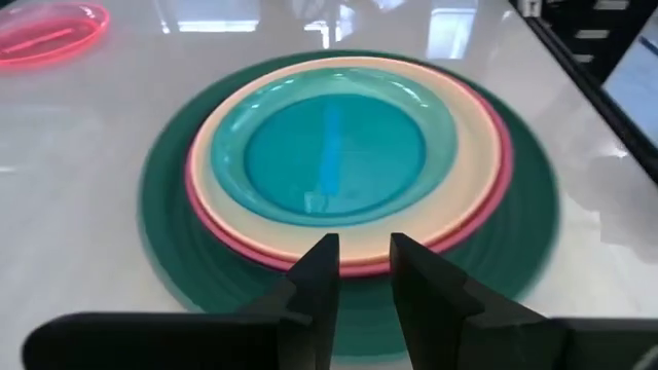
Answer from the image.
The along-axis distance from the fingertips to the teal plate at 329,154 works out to 0.12 m.
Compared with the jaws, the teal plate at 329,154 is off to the left.
